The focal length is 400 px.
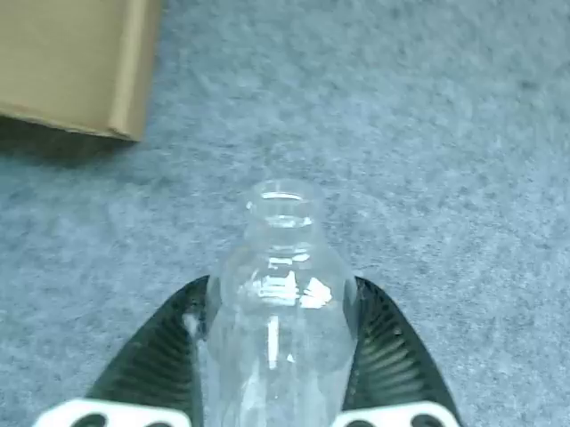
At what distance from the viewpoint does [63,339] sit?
0.209 metres

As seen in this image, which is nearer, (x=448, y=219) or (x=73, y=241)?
(x=73, y=241)

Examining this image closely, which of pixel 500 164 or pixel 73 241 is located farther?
pixel 500 164

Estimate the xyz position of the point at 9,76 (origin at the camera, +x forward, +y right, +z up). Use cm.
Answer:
(19.4, -13.9, 6.7)

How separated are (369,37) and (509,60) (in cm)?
8.5

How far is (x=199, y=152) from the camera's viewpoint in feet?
0.692

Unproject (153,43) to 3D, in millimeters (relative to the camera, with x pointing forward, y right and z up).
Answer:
(195, -68, 83)

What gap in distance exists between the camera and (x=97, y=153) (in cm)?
20.4

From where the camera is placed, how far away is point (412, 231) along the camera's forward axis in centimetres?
23.2

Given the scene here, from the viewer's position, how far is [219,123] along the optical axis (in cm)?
21.1

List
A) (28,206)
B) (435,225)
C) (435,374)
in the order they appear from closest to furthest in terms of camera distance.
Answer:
(435,374), (28,206), (435,225)

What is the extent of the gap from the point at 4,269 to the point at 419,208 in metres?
0.222

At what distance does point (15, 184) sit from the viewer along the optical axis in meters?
0.199

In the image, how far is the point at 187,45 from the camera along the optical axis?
0.206 metres

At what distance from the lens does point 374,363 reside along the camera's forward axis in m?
0.091

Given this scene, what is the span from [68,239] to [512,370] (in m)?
0.266

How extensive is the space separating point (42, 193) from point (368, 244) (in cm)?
17.2

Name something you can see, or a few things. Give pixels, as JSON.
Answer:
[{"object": "open bottle", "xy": [280, 293]}]
